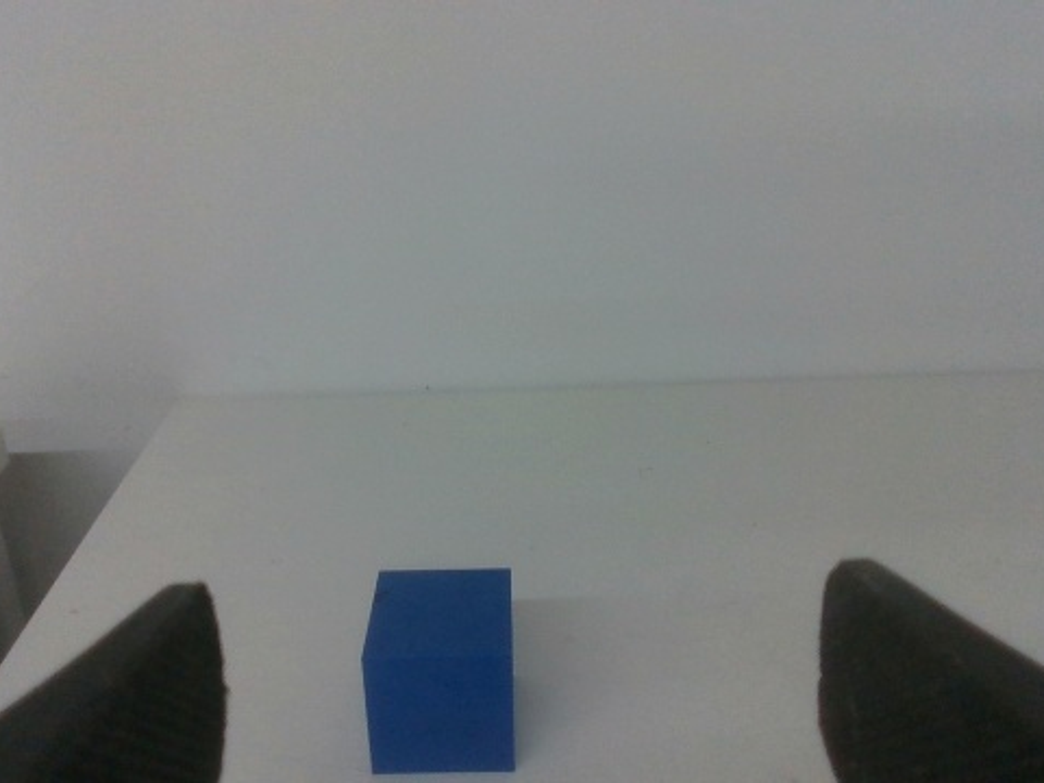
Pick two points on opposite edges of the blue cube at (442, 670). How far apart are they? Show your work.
Real size ~ 4.8 cm
Edges: (364, 672), (512, 669)
Size in the image = sqrt((512 - 364)**2 + (672 - 669)**2) = 148 px
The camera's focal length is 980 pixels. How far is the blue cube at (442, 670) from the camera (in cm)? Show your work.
Distance = focal length * real size / size in the image = 980 * 4.8 / 148 = 31.8 cm
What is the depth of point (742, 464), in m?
0.549
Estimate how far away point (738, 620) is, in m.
0.422
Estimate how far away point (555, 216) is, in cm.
60.3
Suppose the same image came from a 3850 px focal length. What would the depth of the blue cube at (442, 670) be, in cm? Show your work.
Distance = focal length * real size / size in the image = 3850 * 4.8 / 148 = 124.9 cm
